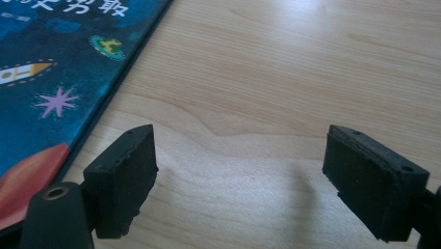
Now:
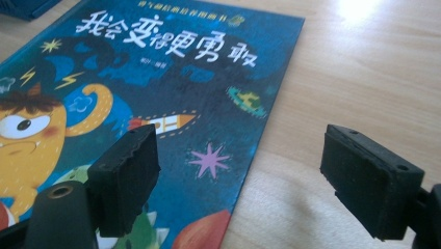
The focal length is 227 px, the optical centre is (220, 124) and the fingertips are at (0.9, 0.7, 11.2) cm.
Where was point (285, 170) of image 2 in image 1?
[142, 108]
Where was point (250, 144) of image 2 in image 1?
[102, 84]
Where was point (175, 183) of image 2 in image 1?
[15, 125]
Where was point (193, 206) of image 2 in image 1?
[31, 144]
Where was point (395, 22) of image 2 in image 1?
out of view
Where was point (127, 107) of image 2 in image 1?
out of view
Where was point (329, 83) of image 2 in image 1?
[200, 31]
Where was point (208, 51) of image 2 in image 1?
[79, 4]
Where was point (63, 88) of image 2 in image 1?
out of view
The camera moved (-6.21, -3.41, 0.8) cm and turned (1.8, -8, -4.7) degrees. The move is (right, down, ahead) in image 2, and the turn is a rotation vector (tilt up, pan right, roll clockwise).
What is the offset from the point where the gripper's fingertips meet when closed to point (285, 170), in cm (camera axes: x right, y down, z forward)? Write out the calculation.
In image 1: (142, 108)
Lens distortion: small
Without the rotation = (142, 108) rotated by (-1.8, 8, 4.7) degrees = (177, 111)
Parallax in x = 177 − 285 = -108 px
Pixels from centre = 177 − 220 = -43 px
Depth = (focal length × move right − pixels from centre × move ahead) / parallax = (227 × (-6.21) − (-43) × 0.8) / (-108) = (-1409.67 − (-34.4)) / (-108) = -1375.27 / (-108) = 12.7 cm
Right of the camera = (x − centre x) × depth / focal length = (285 − 220) × 12.7 / 227 = 3.6 cm
Down from the camera = (y − centre y) × depth / focal length = (170 − 124) × 12.7 / 227 = 2.6 cm
Offset = (right, down, depth) − fingertips = (3.6, 2.6, 12.7) − (0.9, 0.7, 11.2) = (2.7, 1.9, 1.5) cm
Is that point where the fingertips would close? no
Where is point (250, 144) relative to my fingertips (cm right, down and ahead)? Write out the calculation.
In image 1: (102, 84)
Lens distortion: small
Without the rotation = (102, 84) rotated by (-1.8, 8, 4.7) degrees = (143, 86)
Parallax in x = 143 − 250 = -107 px
Pixels from centre = 143 − 220 = -77 px
Depth = (focal length × move right − pixels from centre × move ahead) / parallax = (227 × (-6.21) − (-77) × 0.8) / (-107) = (-1409.67 − (-61.6)) / (-107) = -1348.07 / (-107) = 12.6 cm
Right of the camera = (x − centre x) × depth / focal length = (250 − 220) × 12.6 / 227 = 1.7 cm
Down from the camera = (y − centre y) × depth / focal length = (144 − 124) × 12.6 / 227 = 1.1 cm
Offset = (right, down, depth) − fingertips = (1.7, 1.1, 12.6) − (0.9, 0.7, 11.2) = (0.8, 0.4, 1.4) cm
Is that point where the fingertips would close? maybe
